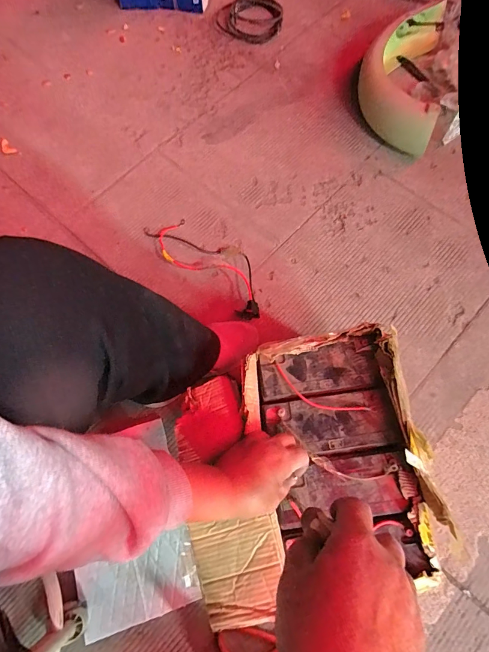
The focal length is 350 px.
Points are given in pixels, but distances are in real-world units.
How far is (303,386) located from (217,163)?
0.609 meters

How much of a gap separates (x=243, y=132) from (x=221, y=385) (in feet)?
2.233

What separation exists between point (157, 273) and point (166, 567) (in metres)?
0.542

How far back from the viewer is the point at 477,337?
0.682 meters

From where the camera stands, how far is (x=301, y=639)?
0.549 ft

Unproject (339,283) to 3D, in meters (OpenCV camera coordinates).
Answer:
(0.198, -0.087, 0.732)

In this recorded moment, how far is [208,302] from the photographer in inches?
28.61

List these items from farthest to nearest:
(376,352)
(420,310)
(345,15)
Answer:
(345,15), (420,310), (376,352)

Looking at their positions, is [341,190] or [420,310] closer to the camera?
[420,310]

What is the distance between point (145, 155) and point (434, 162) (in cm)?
68.0

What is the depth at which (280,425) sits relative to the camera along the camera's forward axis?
46.1 cm

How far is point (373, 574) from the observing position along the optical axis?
0.621 ft

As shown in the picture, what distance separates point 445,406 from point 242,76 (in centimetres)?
94.3

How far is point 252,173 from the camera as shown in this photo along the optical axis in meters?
0.838

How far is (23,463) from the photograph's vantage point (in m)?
0.215

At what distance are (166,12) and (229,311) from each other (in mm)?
946

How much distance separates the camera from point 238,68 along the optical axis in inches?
38.35

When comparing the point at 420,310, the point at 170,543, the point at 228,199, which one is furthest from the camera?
the point at 228,199

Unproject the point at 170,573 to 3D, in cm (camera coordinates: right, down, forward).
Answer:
(-11.9, 40.4, 55.9)

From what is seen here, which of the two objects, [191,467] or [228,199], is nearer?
[191,467]

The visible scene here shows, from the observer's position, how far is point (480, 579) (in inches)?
21.22

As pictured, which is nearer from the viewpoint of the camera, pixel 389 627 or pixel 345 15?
pixel 389 627

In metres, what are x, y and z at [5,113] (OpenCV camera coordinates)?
(-0.586, -0.519, 0.903)
